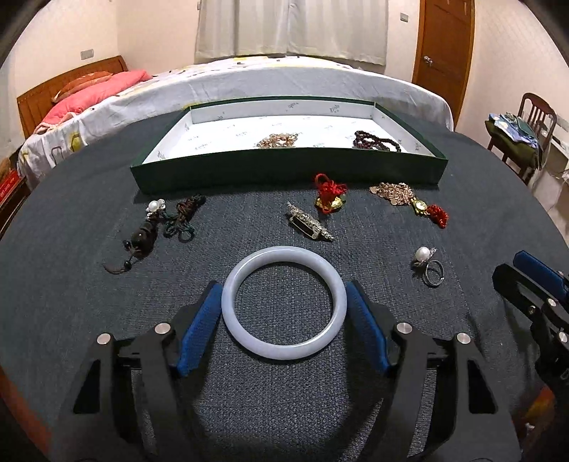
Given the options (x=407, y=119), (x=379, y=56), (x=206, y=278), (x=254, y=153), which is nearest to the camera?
(x=206, y=278)

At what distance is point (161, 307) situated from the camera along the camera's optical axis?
4.48 inches

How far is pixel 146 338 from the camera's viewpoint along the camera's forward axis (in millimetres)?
62

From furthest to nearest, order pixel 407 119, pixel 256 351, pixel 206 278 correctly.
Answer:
pixel 407 119 → pixel 206 278 → pixel 256 351

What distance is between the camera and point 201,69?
0.849m

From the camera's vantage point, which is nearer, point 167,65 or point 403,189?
point 403,189

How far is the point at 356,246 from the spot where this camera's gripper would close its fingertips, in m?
0.058

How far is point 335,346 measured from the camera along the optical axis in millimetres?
101

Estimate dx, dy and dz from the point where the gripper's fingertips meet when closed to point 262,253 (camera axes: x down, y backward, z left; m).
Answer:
(-0.020, -0.001, 0.013)

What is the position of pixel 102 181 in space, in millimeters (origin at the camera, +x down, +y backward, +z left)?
(-66, -217, 249)

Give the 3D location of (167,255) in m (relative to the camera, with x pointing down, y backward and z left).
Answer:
(0.018, -0.141, 0.084)

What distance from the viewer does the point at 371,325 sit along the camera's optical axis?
7.8 cm

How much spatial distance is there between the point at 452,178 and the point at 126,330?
36.9cm

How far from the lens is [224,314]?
4.20 inches

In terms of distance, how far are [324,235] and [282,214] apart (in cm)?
4.0

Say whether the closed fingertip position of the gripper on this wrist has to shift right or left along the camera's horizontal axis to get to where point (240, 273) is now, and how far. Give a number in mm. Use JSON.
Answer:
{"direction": "left", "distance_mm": 26}

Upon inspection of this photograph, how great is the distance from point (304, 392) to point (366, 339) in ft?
0.135

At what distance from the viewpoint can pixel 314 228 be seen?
0.150 meters

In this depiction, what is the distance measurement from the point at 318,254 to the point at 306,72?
56.2 centimetres

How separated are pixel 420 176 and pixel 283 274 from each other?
180 millimetres

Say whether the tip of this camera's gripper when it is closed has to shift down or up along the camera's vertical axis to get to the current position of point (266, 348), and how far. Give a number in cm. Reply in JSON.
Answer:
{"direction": "down", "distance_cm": 2.3}

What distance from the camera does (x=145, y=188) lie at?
0.183 meters

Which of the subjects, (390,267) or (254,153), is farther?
(254,153)

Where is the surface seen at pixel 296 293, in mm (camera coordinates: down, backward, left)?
(37, -124, -6)

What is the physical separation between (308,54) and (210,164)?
1.894 meters

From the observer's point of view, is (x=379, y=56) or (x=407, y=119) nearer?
(x=407, y=119)

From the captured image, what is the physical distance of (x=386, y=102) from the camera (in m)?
0.522
